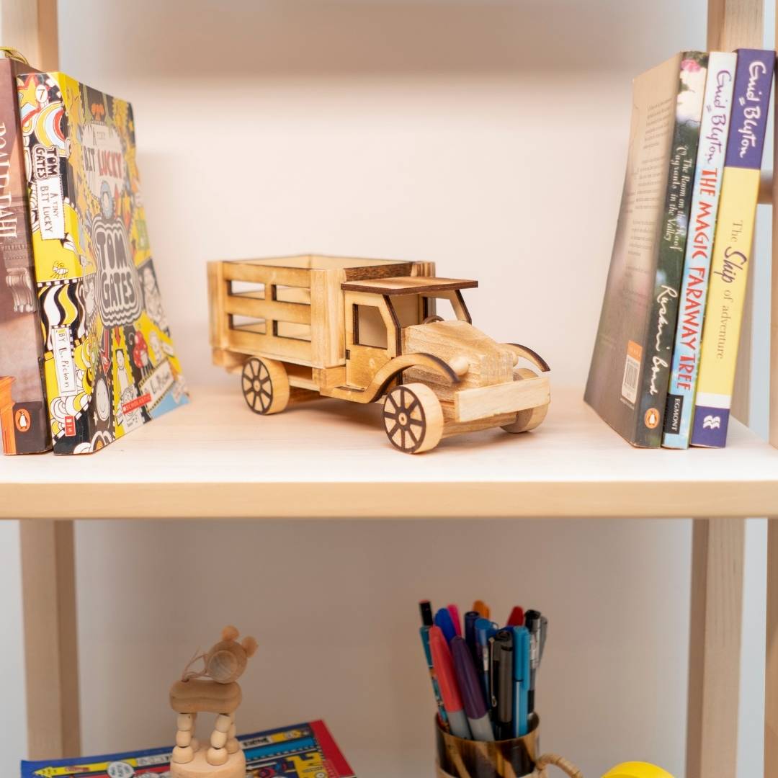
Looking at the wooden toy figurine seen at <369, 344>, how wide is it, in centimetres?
About 7.7 cm
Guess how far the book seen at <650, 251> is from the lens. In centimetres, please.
About 74.8 cm
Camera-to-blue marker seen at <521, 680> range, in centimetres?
About 83.0 cm
